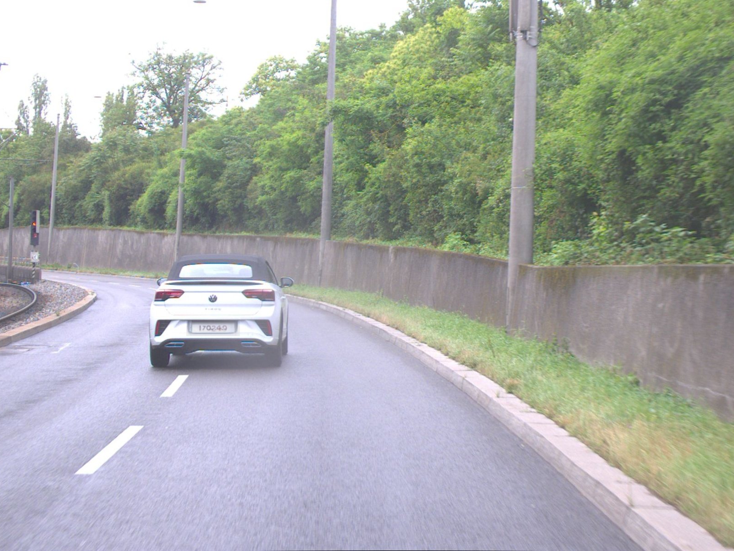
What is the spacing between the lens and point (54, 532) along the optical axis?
8463mm

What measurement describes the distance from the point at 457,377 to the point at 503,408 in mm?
4502

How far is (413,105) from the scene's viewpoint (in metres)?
55.0

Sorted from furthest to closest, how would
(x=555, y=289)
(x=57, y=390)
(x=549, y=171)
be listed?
(x=549, y=171) → (x=555, y=289) → (x=57, y=390)

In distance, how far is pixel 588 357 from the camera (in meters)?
18.1

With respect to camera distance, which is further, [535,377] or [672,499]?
[535,377]

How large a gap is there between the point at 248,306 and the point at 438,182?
73.9 ft

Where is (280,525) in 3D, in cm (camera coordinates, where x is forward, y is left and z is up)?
(878, 48, -139)

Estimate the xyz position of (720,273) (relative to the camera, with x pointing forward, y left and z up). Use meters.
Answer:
(13.19, -2.97, 0.01)

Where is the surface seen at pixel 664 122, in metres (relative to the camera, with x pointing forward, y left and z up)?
(17.52, -3.33, 1.70)

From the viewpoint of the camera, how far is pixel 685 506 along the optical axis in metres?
8.63

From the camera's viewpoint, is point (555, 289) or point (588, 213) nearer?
point (555, 289)

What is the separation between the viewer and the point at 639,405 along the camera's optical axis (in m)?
12.8

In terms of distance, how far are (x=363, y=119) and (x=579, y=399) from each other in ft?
138

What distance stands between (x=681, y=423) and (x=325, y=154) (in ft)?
181

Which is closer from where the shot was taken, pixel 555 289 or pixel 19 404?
pixel 19 404

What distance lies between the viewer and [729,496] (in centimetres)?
811

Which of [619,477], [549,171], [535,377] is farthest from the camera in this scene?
[549,171]

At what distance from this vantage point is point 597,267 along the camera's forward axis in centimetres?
1901

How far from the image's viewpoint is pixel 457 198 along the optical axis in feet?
133

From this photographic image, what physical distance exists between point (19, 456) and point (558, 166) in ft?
46.5

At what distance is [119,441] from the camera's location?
1269 cm

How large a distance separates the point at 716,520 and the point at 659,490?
42.1 inches
